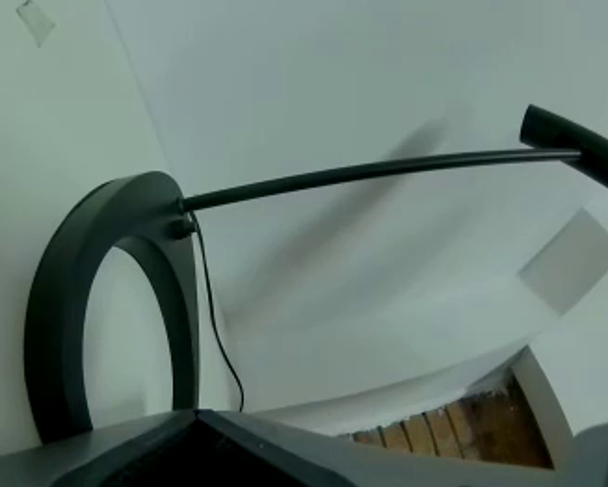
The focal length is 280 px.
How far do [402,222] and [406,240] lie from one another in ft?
0.130

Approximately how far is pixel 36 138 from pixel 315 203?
1.027ft

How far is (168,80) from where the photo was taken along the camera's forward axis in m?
0.224

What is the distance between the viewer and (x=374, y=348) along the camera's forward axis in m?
0.500

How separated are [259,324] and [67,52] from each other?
45.8 cm

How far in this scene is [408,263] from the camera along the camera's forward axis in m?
0.489

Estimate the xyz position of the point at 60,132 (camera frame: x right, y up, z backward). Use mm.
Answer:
(-95, 51, -84)

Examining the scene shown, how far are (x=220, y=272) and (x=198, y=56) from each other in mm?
269

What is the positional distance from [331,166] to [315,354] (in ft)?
1.037

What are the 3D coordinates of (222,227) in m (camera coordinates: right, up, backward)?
(-0.099, 0.021, -0.339)

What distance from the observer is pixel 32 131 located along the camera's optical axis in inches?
2.56

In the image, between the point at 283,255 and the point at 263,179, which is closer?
the point at 263,179

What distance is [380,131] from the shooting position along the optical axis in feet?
1.084

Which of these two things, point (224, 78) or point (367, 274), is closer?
point (224, 78)

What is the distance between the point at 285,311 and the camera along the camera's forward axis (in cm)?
47.6

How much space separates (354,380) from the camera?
45.4 cm

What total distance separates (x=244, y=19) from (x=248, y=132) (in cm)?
10.8

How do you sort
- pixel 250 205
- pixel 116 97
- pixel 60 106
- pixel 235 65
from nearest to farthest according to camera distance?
1. pixel 60 106
2. pixel 116 97
3. pixel 235 65
4. pixel 250 205

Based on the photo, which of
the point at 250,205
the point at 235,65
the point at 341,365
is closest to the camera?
the point at 235,65

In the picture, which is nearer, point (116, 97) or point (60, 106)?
point (60, 106)

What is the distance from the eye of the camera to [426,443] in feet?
1.753

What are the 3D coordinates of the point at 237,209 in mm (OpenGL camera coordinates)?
(-77, 42, -330)

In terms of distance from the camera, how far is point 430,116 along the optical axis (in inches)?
13.29
